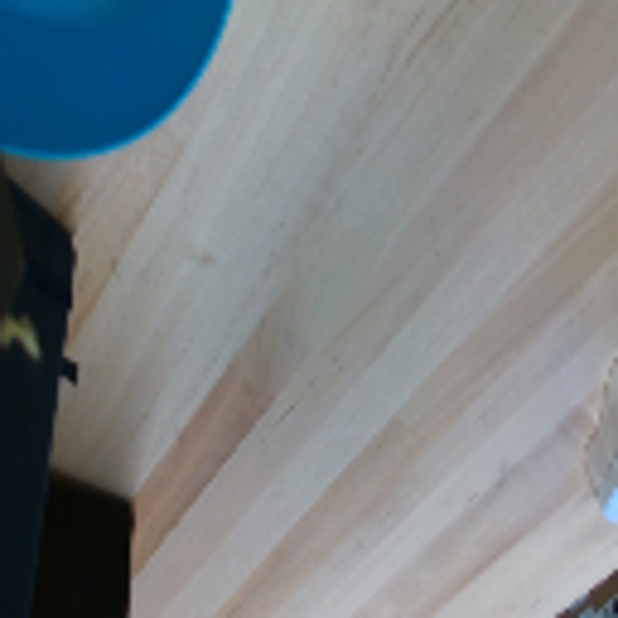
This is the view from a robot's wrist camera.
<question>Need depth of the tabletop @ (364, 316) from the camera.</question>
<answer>11.6 in.</answer>
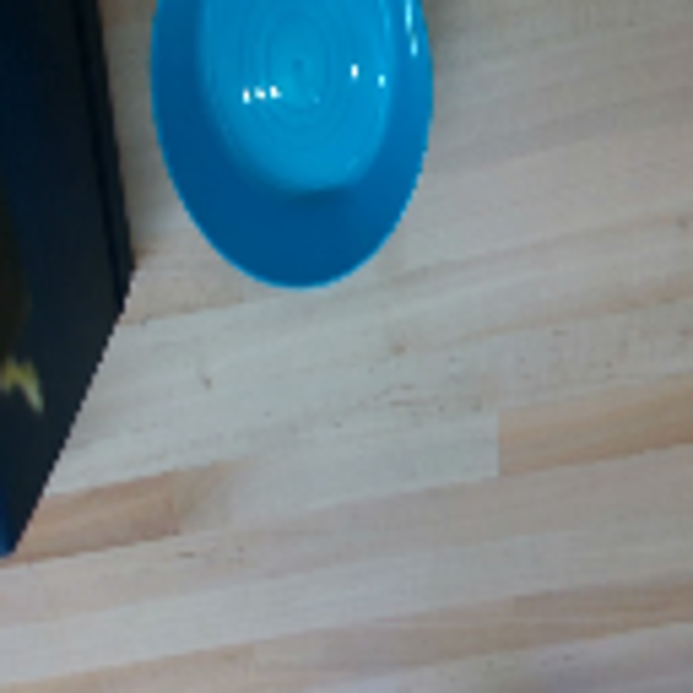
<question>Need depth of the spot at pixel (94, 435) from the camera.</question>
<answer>14.8 in.</answer>
